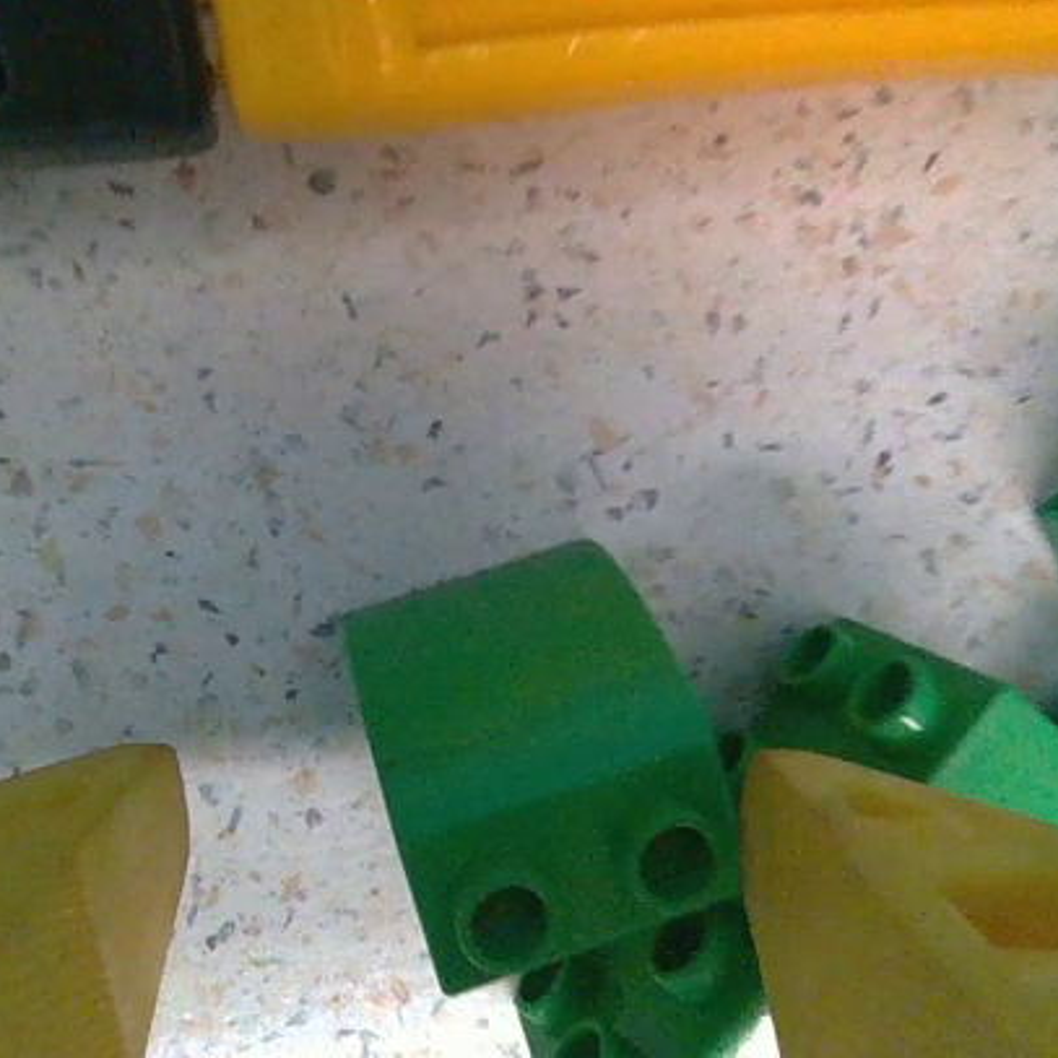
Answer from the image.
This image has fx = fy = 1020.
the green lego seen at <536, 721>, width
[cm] 3.2 centimetres.
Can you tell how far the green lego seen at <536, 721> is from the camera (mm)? 99 millimetres.
